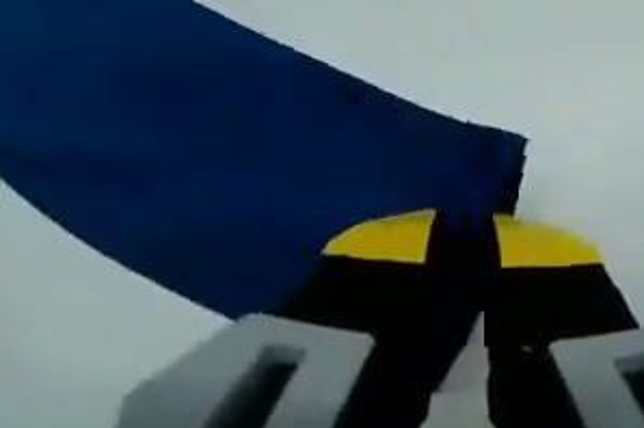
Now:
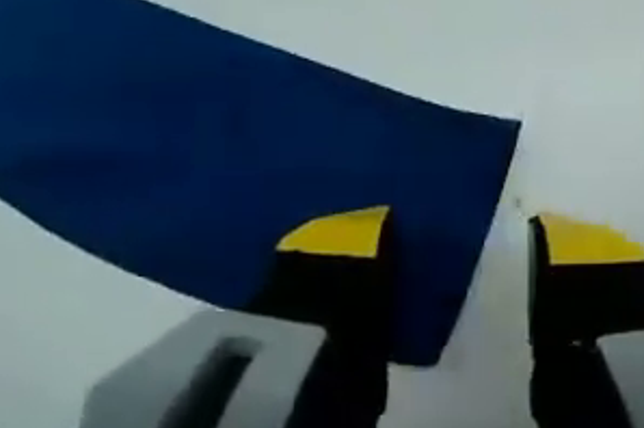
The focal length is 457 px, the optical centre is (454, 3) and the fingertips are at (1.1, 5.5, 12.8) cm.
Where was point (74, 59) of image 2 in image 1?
[80, 38]
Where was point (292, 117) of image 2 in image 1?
[299, 119]
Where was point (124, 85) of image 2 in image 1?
[129, 70]
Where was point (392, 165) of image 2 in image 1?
[399, 175]
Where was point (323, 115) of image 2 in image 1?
[330, 119]
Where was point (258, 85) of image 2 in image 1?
[266, 83]
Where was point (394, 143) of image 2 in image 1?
[400, 151]
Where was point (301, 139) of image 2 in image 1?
[307, 142]
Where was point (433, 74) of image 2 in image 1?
[445, 83]
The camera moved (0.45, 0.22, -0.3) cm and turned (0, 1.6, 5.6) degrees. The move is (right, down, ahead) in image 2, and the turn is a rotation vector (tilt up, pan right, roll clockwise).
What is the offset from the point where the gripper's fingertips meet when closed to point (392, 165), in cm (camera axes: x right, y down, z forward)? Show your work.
Same point in image 1: (399, 175)
Lens distortion: too large to triangulate
Depth by eye ≈ 14.4 cm
Right of the camera ≈ -2.1 cm
Down from the camera ≈ 5.4 cm
From the fingertips = (right, down, depth) - fingertips = (-2.1, 5.4, 14.4) - (1.1, 5.5, 12.8) = (-3.2, -0.1, 1.6) cm
Between the fingers? no
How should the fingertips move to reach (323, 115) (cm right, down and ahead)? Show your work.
Same point in image 1: (330, 119)
Lens distortion: too large to triangulate
Depth by eye ≈ 15.1 cm
Right of the camera ≈ -4.6 cm
Down from the camera ≈ 3.9 cm
From the fingertips = (right, down, depth) - fingertips = (-4.6, 3.9, 15.1) - (1.1, 5.5, 12.8) = (-5.7, -1.6, 2.3) cm
Between the fingers? no
